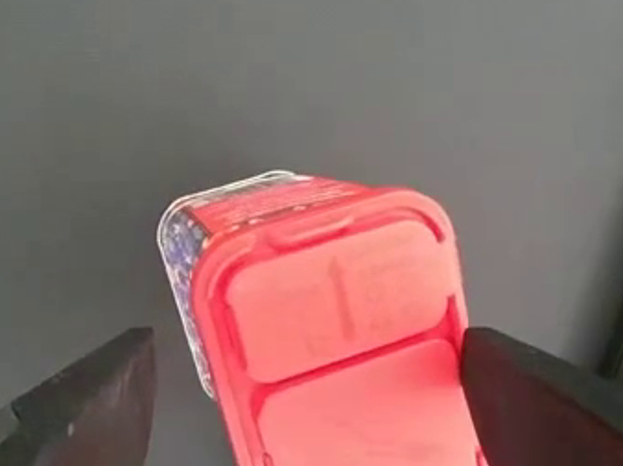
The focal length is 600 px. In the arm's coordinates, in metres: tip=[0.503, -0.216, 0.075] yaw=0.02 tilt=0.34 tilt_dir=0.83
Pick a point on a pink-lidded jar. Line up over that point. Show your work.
Pink-lidded jar: pixel (340, 384)
Spot straight below the gripper: (307, 351)
Gap right in the picture ≈ 0.003 m
Gap up in the picture ≈ -0.004 m
Picture right, in the arm's axes = (cos(yaw), sin(yaw)) = (cos(0.02), sin(0.02)) = (1.000, 0.020)
Picture up, in the arm's axes = (-sin(yaw), cos(yaw)) = (-0.020, 1.000)
Move = gap right × picture right + gap up × picture up = 0.003 × (1.000, 0.020) + (-0.004) × (-0.020, 1.000) = (0.003, -0.004) m
New position = tip + move = (0.503, -0.216) + (0.003, -0.004) = (0.506, -0.220) m
Length of the move = √(0.003² + (-0.004)²) = 0.005 m
Lined up before the move (within 0.02 m)? 0.005 < 0.02, so yes
